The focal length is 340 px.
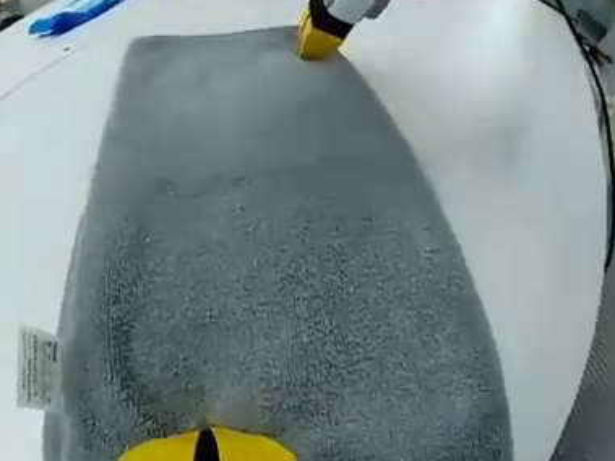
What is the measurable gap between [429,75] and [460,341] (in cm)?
24.1

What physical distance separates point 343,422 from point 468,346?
63mm

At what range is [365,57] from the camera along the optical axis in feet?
0.935

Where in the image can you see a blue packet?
(78, 10)

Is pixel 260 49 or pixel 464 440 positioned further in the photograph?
pixel 260 49

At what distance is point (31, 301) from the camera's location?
132 mm

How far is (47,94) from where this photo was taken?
0.256 m

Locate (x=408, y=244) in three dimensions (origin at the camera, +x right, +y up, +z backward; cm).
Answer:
(4.7, -0.5, -15.4)

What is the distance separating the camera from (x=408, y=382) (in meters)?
0.117

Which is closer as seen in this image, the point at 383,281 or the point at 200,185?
the point at 383,281

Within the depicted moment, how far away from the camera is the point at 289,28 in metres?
0.288

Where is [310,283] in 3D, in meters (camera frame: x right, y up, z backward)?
(0.001, -0.021, -0.137)

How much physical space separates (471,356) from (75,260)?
189 mm

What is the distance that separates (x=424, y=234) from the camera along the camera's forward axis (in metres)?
0.161

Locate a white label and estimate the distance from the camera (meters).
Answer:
(38, 364), 0.099 meters

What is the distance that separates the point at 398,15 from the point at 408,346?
424 mm

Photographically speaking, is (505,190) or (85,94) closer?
(505,190)

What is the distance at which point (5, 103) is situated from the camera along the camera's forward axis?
0.260 metres

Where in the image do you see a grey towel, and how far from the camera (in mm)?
(273, 270), 140 mm

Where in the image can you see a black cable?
(604, 124)

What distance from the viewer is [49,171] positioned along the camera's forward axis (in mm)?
188
